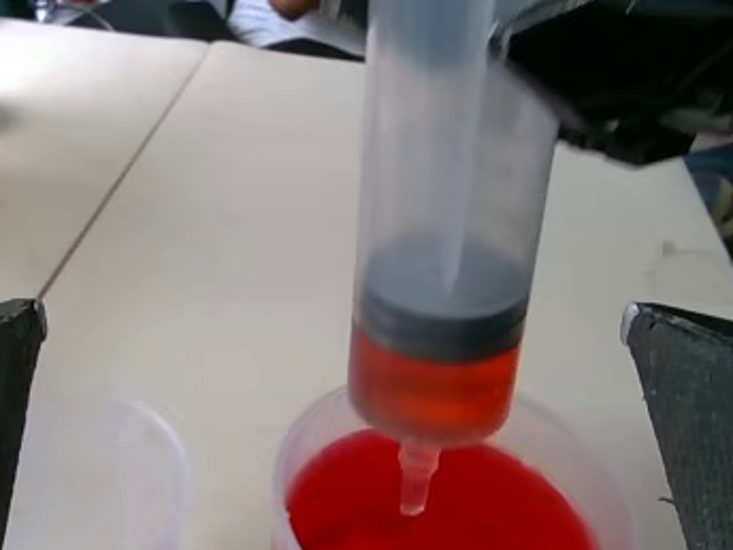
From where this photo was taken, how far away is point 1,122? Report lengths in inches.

Approximately 21.3 inches.

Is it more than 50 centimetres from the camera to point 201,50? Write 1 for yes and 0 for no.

1

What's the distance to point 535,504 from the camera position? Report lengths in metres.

About 0.238 metres.

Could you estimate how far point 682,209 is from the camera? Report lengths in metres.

The depth is 0.559 metres.

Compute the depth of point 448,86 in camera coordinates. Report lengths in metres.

Looks like 0.144 metres.

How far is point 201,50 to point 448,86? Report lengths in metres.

Around 0.589 metres.

